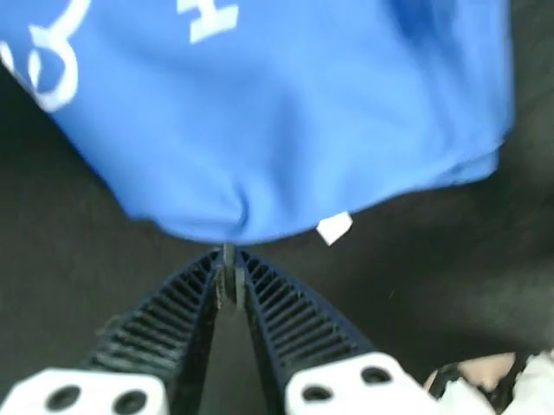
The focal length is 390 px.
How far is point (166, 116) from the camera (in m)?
0.170
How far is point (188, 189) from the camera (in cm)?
17.3
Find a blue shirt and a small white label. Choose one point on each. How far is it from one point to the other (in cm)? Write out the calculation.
Blue shirt: at (277, 113), depth ≈ 17.2 cm
Small white label: at (335, 226), depth ≈ 19.0 cm
Offset in the image plane ≈ 5.8 cm
Depth offset = 19.0 - 17.2 = 1.8 cm
Total distance = sqrt(offset in the image plane^2 + depth offset^2) = sqrt(5.8^2 + 1.8^2) = 6.1 cm
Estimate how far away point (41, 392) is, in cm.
7.0
